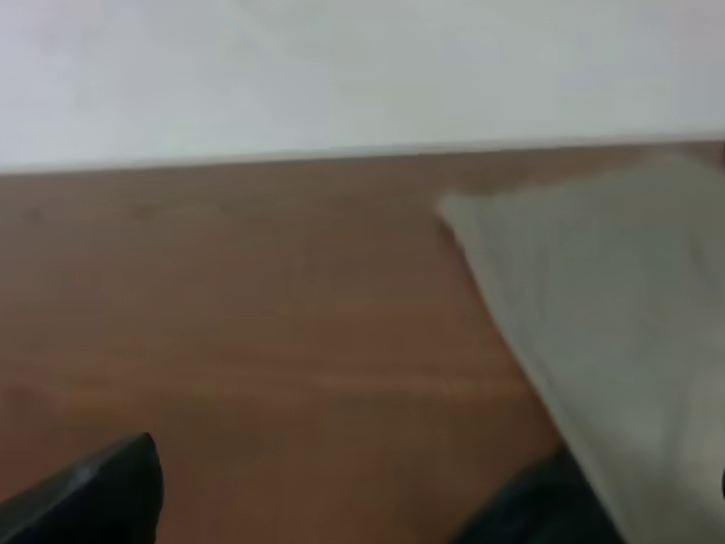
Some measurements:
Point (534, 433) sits 28.9cm from the camera.
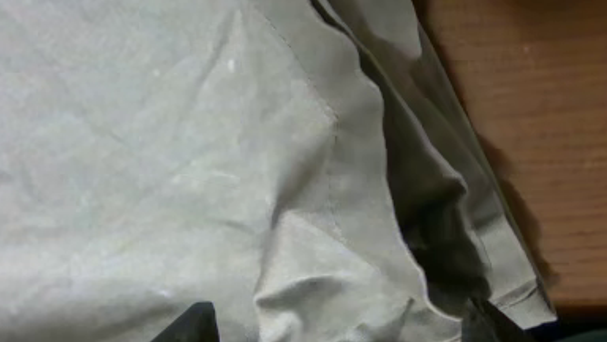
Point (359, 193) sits 16.0cm from the camera.
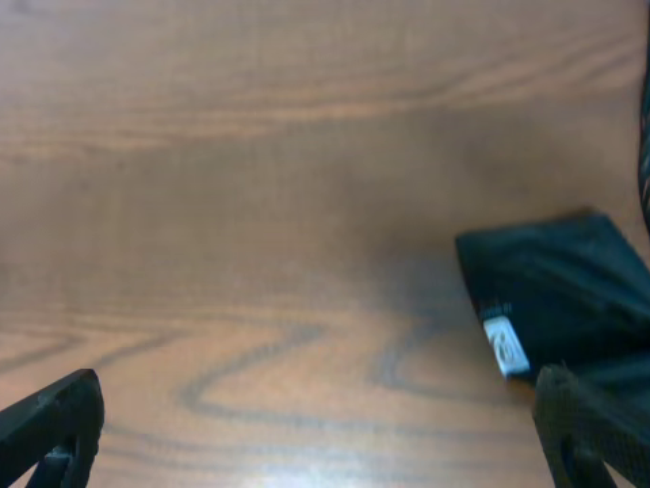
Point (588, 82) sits 35.1cm from the camera.
